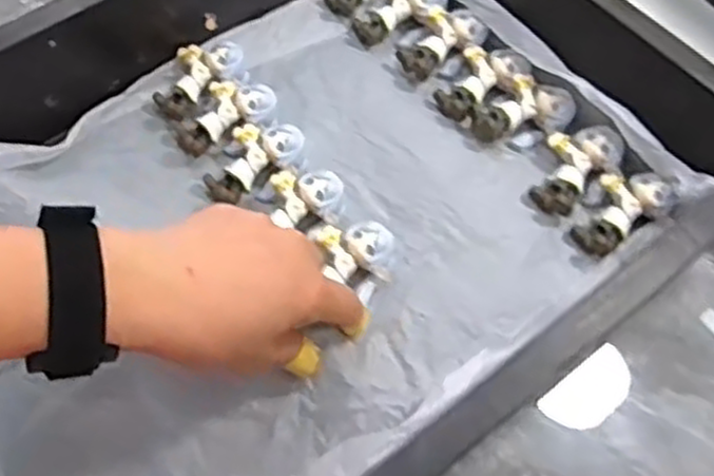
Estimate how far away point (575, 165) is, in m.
0.467
